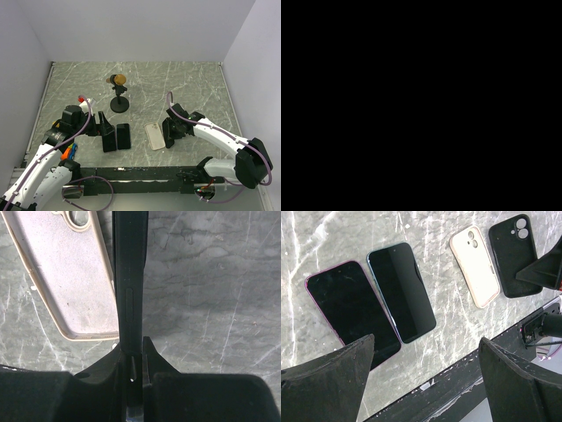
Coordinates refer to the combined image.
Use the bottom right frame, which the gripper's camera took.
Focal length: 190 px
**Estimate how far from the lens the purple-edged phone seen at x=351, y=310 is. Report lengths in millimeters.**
Looks like 249 mm.

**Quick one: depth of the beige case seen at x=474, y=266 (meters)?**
It's about 0.377 m away.

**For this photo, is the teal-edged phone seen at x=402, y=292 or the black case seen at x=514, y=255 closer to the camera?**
The teal-edged phone is the nearer one.

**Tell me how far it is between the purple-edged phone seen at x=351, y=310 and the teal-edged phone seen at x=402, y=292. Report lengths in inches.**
Approximately 3.0 in.

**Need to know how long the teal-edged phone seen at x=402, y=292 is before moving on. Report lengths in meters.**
Somewhere around 0.144 m.

